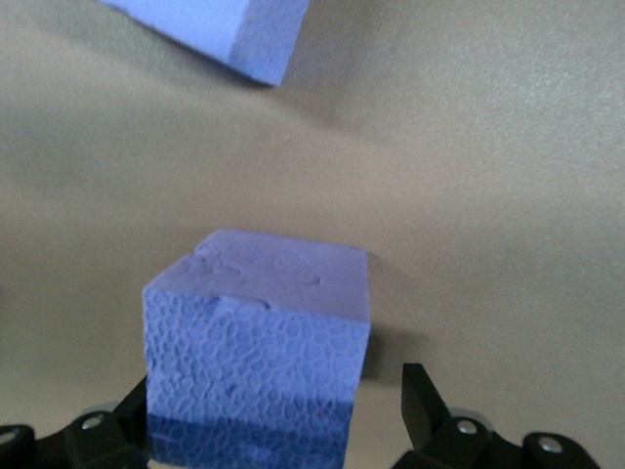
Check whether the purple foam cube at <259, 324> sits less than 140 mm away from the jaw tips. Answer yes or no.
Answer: yes
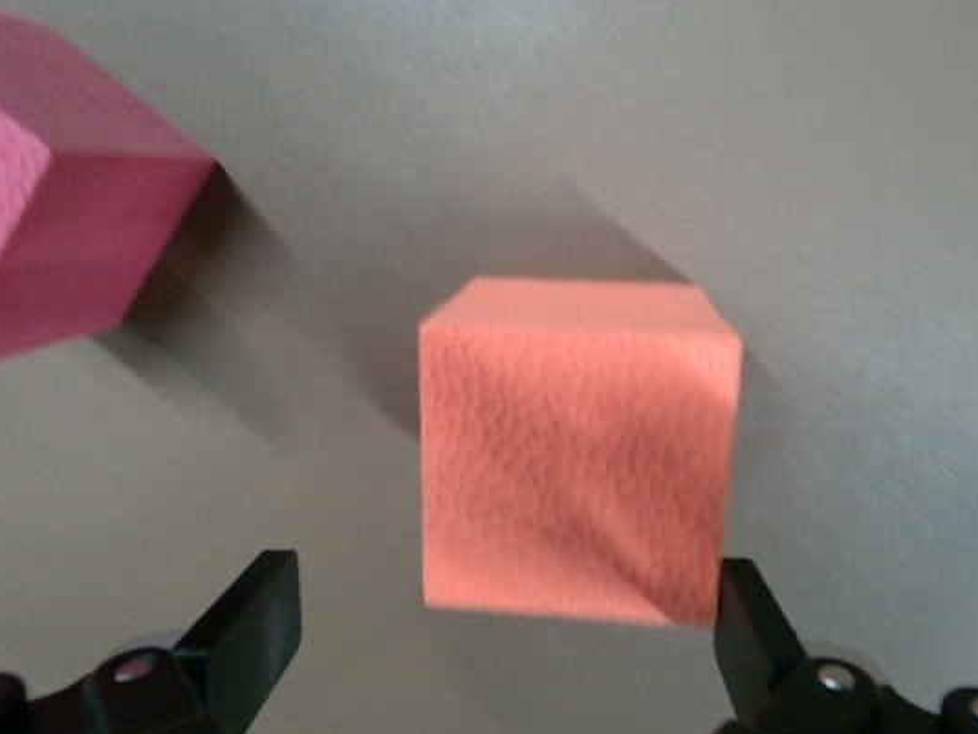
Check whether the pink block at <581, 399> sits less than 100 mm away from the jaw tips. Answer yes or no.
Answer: yes
